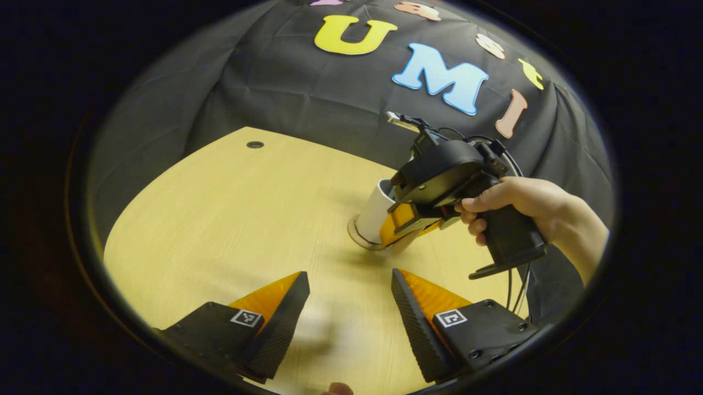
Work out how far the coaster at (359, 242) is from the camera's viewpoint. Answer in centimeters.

Around 32.2 cm.

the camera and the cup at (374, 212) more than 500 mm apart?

No.

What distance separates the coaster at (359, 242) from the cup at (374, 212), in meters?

Around 0.080 m.

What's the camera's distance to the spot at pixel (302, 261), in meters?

Around 0.260 m.

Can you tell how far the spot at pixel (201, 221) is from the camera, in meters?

Around 0.233 m.

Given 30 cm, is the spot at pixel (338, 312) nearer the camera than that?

Yes.

